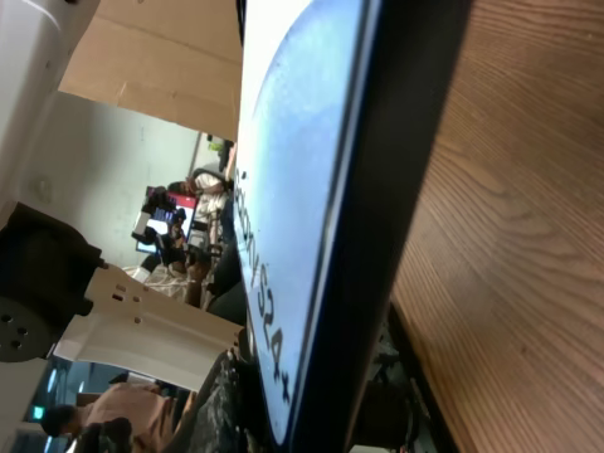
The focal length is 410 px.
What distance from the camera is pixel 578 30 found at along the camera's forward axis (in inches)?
14.90

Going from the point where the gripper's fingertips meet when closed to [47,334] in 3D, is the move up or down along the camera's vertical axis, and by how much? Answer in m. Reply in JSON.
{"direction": "down", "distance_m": 0.039}

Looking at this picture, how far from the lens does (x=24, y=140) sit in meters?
0.217

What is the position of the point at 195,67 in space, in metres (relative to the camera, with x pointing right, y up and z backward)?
(-0.210, 0.313, -0.784)

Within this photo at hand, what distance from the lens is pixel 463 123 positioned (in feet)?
1.634

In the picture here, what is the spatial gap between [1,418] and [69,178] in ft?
8.155

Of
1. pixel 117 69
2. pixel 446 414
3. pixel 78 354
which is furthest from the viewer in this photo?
pixel 117 69

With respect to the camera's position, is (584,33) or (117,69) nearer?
(584,33)

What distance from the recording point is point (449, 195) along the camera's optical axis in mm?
492

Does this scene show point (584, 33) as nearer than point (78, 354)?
No

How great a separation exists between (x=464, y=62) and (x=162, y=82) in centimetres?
54.8

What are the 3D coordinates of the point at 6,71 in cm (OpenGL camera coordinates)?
(-14.6, 7.7, -18.8)

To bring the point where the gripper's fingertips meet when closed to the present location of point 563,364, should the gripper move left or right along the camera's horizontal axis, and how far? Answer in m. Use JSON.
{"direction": "right", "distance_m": 0.202}

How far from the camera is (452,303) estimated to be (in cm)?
44.4

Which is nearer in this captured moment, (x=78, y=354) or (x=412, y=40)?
(x=412, y=40)

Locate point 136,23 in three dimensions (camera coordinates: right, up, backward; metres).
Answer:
(-0.312, 0.383, -0.738)

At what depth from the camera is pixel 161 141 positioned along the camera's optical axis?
3.772 m

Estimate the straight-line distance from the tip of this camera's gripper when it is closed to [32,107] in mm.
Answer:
203

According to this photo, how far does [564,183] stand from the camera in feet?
1.165

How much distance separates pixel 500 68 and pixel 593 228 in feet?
0.732

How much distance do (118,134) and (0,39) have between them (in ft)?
12.883

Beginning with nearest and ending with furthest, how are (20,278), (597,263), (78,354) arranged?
(20,278), (78,354), (597,263)

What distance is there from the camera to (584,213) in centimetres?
33.3

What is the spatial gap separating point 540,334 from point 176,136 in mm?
3826

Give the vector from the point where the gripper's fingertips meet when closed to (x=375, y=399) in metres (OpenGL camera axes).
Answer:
(0.080, -0.134, -0.312)

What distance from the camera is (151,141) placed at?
3.756 meters

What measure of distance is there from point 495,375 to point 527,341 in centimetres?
4.5
